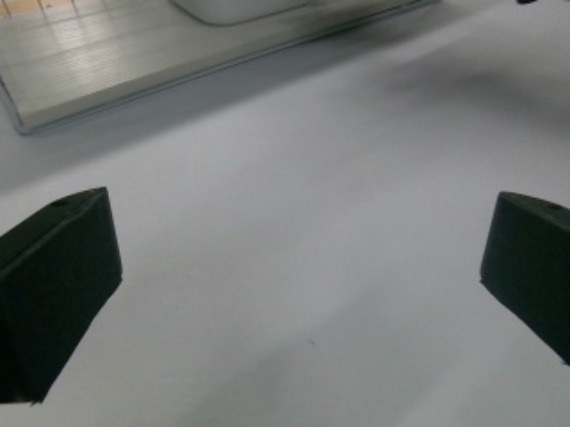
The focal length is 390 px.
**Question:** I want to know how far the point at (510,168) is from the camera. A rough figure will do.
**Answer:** Around 23 centimeters

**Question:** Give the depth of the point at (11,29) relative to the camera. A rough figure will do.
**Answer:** Around 30 centimeters

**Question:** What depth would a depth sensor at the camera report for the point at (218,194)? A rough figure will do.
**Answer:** Around 21 centimeters

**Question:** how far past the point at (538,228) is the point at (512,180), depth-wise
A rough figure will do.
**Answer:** Around 14 centimeters

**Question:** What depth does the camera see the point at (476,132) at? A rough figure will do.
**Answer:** Around 25 centimeters

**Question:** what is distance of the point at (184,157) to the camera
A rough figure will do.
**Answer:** Around 22 centimeters

